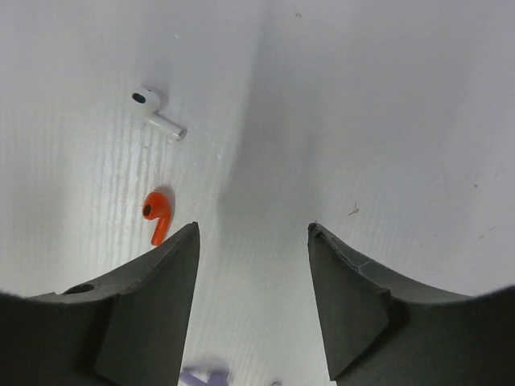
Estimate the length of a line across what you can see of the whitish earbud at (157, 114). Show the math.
Physical size ≈ 3.1 cm
Edges: (136, 91), (180, 139)
Size in pixels = √((180 − 136)² + (139 − 91)²) = 65 px
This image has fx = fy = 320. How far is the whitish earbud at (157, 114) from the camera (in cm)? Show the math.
Distance = focal length × physical size / size in pixels = 320 × 3.1 / 65 = 15.3 cm
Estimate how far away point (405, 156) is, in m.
0.174
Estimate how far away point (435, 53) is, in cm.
16.1
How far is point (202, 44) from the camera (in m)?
0.155
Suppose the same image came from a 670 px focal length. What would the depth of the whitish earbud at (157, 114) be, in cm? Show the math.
Distance = focal length × physical size / size in pixels = 670 × 3.1 / 65 = 32.0 cm
